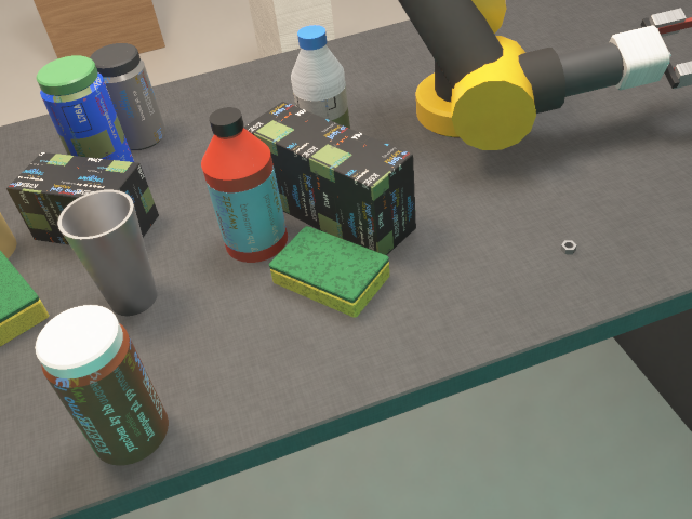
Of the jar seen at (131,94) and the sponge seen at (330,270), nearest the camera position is the sponge.
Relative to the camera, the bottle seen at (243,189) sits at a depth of 0.678 m.
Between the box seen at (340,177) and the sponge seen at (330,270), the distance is 0.089 m.
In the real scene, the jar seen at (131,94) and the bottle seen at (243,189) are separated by 0.272 m, point to point.
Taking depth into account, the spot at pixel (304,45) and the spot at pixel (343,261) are 0.236 m apart.
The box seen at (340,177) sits 0.685 m from the camera.
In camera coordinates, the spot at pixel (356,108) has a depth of 0.934 m.
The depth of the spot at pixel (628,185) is 0.773 m.
